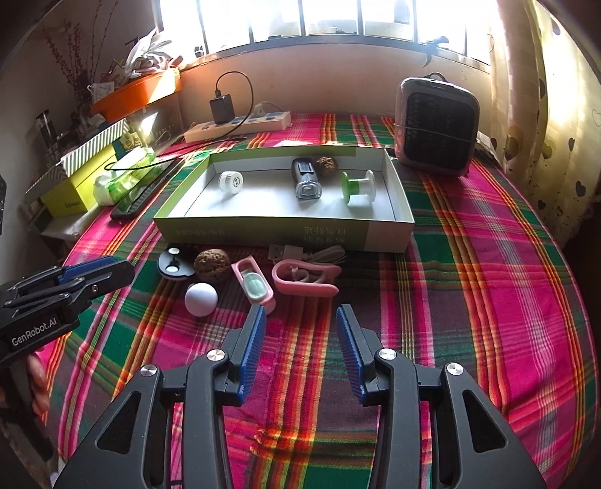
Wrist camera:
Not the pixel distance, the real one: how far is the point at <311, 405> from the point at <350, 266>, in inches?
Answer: 4.4
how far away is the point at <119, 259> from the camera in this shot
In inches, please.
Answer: 8.5
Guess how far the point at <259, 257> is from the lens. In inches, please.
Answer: 7.9
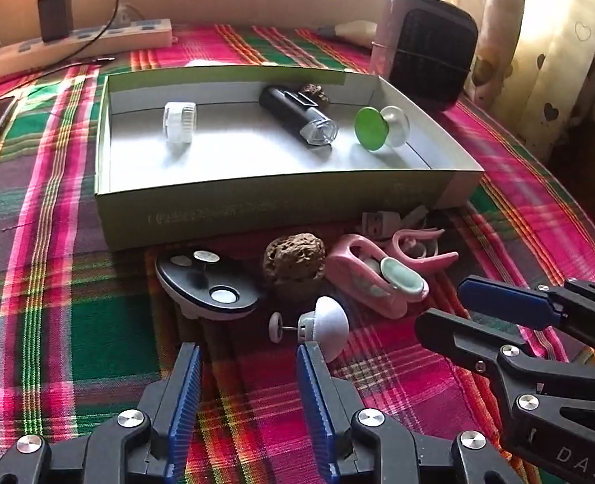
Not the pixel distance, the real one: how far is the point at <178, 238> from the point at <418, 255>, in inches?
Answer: 4.9
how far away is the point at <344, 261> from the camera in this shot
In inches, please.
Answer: 5.9
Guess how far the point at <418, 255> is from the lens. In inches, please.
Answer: 7.0
